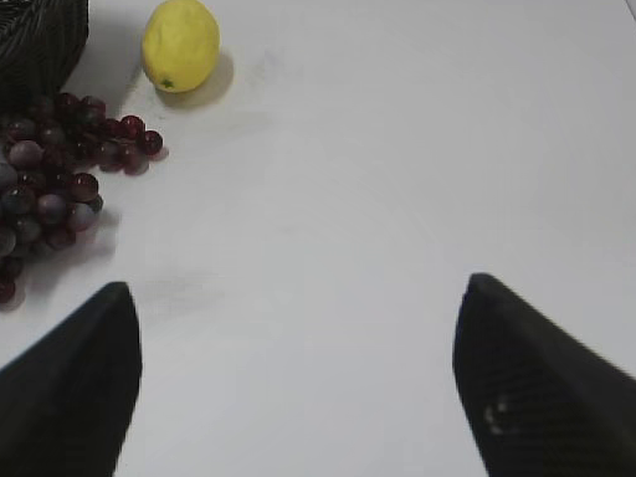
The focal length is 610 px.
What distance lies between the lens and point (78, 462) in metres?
0.091

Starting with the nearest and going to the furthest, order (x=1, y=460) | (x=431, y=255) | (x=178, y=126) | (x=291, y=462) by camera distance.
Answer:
1. (x=1, y=460)
2. (x=291, y=462)
3. (x=431, y=255)
4. (x=178, y=126)

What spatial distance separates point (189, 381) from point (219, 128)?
197mm

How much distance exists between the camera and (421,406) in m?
0.340

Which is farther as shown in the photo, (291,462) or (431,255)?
(431,255)

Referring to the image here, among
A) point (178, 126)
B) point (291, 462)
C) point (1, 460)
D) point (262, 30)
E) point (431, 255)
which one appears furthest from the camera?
point (262, 30)

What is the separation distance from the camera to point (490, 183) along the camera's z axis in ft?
1.385

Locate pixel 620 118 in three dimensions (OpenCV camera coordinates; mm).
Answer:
(224, -89, 455)

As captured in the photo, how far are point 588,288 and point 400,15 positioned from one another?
11.47 inches

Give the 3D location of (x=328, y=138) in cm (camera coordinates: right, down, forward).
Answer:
(0.8, -7.5, 45.0)

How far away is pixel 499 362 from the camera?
104 millimetres

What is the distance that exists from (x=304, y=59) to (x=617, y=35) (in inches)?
10.43

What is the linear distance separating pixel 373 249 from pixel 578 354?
0.301 metres

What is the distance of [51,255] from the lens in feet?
1.284

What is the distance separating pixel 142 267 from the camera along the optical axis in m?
0.389

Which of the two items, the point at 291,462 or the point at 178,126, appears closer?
the point at 291,462

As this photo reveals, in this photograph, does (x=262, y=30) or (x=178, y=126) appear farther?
(x=262, y=30)

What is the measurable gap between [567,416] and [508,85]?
436mm

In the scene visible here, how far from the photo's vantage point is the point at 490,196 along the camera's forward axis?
16.35 inches

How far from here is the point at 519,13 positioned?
53.3 cm

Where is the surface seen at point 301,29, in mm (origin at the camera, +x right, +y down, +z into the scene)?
(-15, -184, 525)

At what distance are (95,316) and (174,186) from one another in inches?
13.17

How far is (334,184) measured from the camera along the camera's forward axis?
1.392 ft
